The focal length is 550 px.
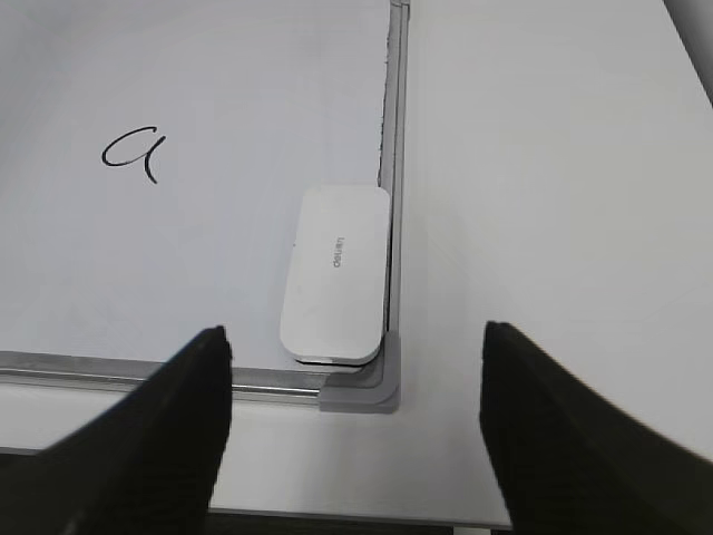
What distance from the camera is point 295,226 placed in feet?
1.331

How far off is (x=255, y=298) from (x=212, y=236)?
64mm

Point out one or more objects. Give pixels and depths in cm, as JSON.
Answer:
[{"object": "eraser", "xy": [335, 275], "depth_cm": 35.0}]

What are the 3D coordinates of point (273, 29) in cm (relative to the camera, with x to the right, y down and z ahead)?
(-8.4, -21.5, 54.2)

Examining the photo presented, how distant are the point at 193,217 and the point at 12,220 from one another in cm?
13.4

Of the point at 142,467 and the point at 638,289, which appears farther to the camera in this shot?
the point at 638,289

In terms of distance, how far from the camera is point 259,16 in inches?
21.82

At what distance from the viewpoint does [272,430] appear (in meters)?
0.329

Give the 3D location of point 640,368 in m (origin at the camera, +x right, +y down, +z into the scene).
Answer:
(0.177, 0.076, 0.347)

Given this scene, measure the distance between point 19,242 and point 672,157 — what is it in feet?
1.662

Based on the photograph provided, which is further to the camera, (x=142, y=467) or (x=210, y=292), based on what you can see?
(x=210, y=292)

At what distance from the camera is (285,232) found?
0.401m

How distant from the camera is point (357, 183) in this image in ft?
1.399

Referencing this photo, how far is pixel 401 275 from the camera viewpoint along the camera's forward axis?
38.8 centimetres

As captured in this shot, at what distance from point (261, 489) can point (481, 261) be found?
0.209 metres

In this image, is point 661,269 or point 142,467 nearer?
point 142,467

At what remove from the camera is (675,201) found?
1.382 ft

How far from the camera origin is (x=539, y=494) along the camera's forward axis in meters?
0.090
